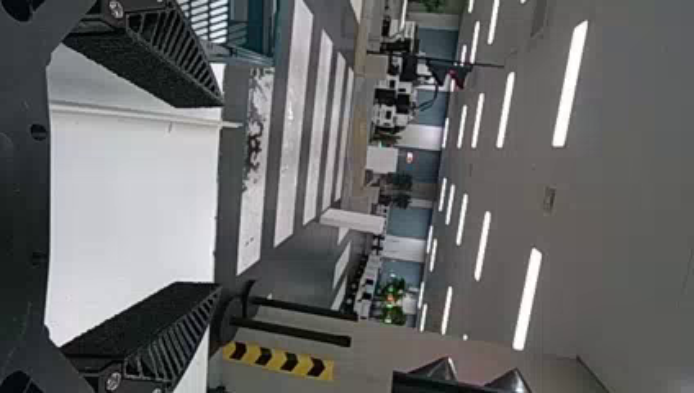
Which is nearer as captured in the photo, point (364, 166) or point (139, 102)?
point (139, 102)

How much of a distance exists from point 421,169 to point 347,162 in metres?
7.959

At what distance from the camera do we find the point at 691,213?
1.970 meters

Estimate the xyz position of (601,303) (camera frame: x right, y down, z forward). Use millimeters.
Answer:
(1923, 825, 2660)

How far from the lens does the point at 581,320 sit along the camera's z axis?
9.421 ft

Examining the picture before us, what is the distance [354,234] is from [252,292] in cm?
676.8

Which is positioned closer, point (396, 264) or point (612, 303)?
point (612, 303)

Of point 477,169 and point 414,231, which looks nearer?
point 477,169

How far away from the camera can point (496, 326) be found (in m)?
4.980

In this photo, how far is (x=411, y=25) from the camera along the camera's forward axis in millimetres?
8864

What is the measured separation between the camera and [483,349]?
284.0 cm

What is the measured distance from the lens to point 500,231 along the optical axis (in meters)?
5.533

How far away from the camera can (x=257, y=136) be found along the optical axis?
2.627 m

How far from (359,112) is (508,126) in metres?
2.730

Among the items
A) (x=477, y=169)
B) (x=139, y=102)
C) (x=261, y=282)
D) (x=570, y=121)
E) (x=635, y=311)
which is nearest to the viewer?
(x=139, y=102)

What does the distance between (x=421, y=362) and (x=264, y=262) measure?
1.512m

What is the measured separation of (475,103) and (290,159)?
6940 mm

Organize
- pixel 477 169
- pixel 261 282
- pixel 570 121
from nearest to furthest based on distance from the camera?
1. pixel 261 282
2. pixel 570 121
3. pixel 477 169

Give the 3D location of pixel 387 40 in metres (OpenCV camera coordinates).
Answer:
(0.736, -2.861, 6.536)

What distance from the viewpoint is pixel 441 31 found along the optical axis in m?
13.643

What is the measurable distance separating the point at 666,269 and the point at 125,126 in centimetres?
277.8

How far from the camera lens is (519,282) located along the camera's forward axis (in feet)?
14.266

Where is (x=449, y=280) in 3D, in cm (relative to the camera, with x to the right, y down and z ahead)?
(262.1, 221.1, 910.9)
